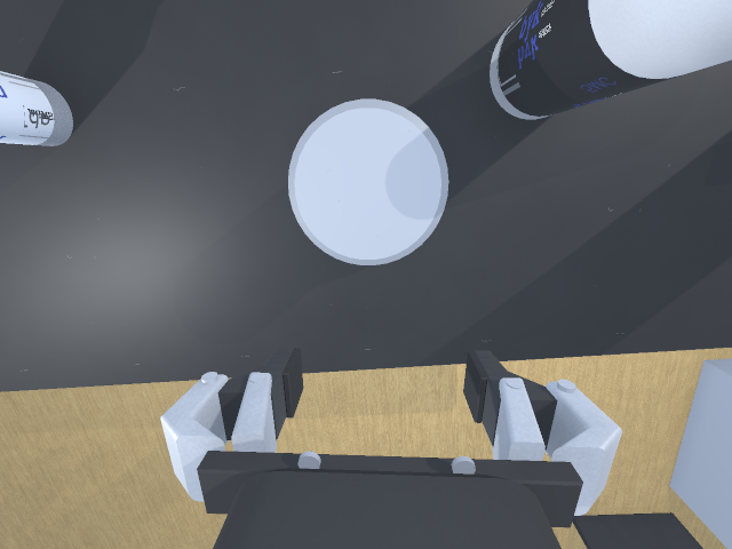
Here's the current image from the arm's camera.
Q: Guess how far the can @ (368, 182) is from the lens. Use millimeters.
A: Depth: 142 millimeters.
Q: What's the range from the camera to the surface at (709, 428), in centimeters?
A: 127.4 centimeters, roughly.
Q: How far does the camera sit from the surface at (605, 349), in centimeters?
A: 28.7 centimeters.
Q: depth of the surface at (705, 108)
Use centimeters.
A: 22.4 centimeters or so.
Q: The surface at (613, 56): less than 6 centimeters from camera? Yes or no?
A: No.
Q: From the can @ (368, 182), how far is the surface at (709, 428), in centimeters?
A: About 190.0 centimeters.
